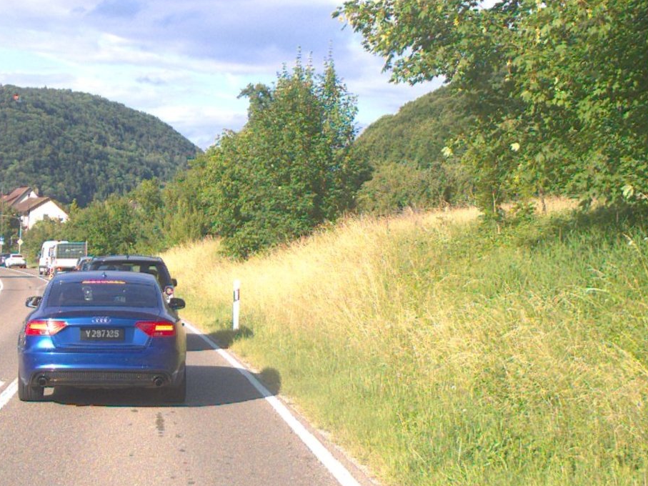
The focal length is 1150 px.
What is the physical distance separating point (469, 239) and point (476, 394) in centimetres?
1592

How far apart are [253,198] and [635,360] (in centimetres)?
3701

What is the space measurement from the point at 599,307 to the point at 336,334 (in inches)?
304

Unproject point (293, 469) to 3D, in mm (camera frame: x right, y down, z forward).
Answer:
(-228, 1599, 8567)

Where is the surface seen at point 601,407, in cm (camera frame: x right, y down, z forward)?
(201, 114, 865)

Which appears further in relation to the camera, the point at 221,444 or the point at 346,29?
the point at 346,29

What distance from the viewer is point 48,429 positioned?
34.0 feet

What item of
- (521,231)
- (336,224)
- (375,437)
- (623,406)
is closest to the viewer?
(623,406)

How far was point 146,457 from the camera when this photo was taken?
8.91 meters

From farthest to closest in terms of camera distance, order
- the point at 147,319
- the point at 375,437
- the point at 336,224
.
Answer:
the point at 336,224 → the point at 147,319 → the point at 375,437

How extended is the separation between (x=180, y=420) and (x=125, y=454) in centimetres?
208

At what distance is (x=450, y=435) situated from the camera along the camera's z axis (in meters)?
8.82

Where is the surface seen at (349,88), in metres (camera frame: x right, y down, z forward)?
(1.00, -6.01, 47.52)

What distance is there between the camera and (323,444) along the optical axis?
32.6 ft

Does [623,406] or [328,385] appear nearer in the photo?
[623,406]

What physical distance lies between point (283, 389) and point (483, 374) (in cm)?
301

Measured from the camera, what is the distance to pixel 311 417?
11815 millimetres

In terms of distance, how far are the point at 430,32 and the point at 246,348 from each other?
234 inches

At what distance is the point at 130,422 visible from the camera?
10895 mm

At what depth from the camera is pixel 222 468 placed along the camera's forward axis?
8494mm

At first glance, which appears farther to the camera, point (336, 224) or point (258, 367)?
point (336, 224)

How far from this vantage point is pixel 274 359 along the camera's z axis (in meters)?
16.9

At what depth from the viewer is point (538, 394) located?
10.5 metres
